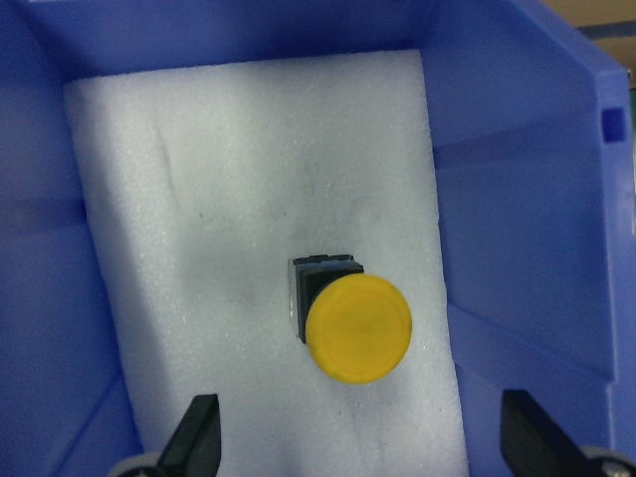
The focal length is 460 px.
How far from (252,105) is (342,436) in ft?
0.576

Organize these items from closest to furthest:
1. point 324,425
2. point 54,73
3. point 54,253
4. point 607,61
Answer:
1. point 607,61
2. point 54,253
3. point 54,73
4. point 324,425

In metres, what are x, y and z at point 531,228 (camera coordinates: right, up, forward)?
(0.082, 0.004, 0.176)

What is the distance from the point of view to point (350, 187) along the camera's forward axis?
0.234 m

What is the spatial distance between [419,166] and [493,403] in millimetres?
123

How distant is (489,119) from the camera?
0.190m

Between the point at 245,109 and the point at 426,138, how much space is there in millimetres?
94

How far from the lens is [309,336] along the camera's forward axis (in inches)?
6.21

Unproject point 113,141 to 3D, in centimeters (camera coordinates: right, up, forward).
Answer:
(-9.3, 4.4, 21.2)

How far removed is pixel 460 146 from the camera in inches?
8.47

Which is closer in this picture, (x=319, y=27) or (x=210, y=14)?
(x=210, y=14)

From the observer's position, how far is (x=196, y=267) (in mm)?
222

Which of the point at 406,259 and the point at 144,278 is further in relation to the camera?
the point at 406,259

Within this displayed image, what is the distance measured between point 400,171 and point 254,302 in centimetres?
10.0

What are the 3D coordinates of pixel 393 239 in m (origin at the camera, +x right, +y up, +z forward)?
(0.040, -0.001, 0.241)

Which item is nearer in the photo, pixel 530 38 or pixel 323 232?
pixel 530 38

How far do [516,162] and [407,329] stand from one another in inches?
3.07

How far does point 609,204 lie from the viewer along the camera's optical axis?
0.460ft

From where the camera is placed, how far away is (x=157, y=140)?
0.215 m

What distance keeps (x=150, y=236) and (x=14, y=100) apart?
0.078m

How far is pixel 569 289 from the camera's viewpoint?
6.33 inches

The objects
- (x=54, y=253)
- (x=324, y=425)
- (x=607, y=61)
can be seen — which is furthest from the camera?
(x=324, y=425)

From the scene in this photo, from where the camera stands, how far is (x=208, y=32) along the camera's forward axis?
20.0 centimetres
